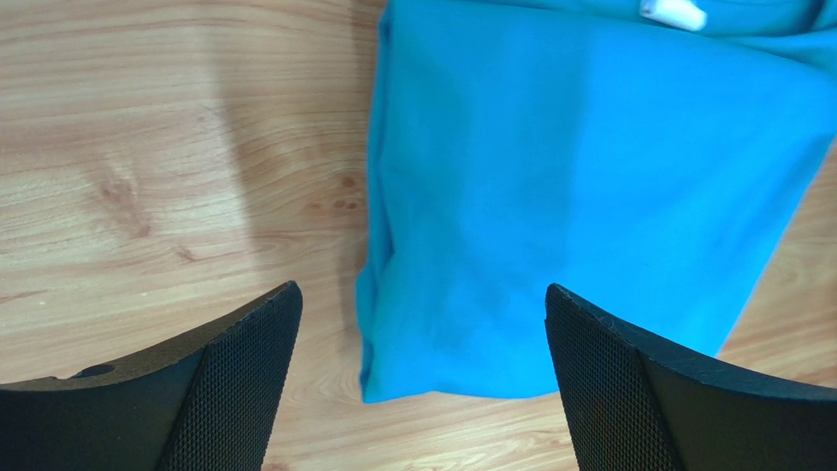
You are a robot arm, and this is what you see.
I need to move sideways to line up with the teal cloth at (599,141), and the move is 8 cm right.
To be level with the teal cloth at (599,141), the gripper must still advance 7 cm.
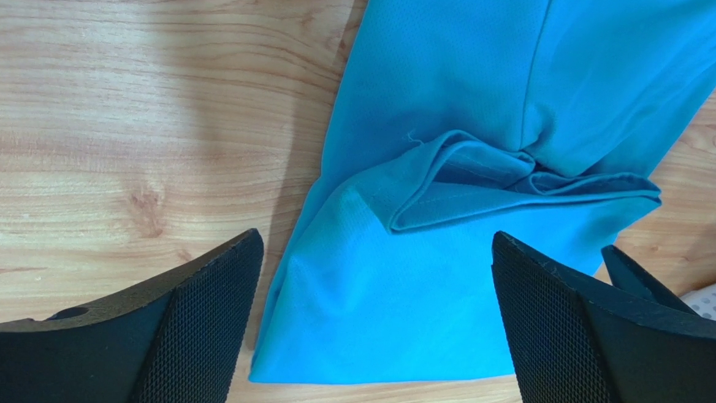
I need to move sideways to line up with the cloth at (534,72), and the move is 7 cm right.
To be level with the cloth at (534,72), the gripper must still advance 8 cm.
